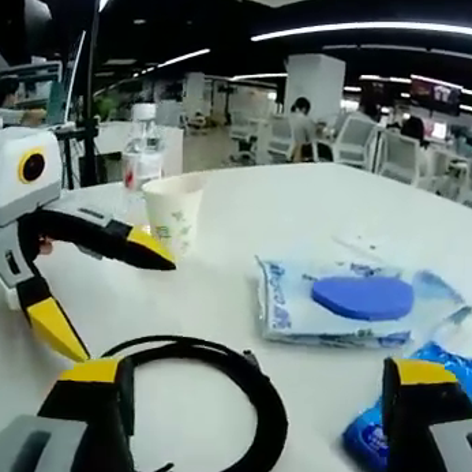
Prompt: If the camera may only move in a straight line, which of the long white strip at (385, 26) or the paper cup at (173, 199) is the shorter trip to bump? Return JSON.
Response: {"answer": "the paper cup"}

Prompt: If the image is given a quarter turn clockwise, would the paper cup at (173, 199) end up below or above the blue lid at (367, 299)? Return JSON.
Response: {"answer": "above"}

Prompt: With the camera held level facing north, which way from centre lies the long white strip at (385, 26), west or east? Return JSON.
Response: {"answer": "east"}

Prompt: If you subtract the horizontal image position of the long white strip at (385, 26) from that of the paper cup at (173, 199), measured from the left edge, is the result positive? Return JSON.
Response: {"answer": "no"}

